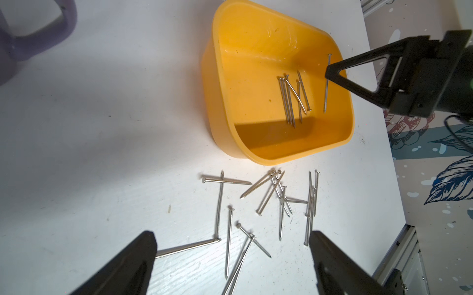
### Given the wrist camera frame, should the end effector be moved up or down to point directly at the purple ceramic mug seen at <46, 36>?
Up.

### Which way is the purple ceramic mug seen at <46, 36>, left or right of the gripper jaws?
Left.

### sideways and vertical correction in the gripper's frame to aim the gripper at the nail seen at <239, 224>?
Right 0.006 m, then down 0.090 m.

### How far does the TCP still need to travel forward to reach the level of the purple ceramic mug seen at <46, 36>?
Roughly 0.060 m.

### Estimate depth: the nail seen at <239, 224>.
Roughly 0.207 m.

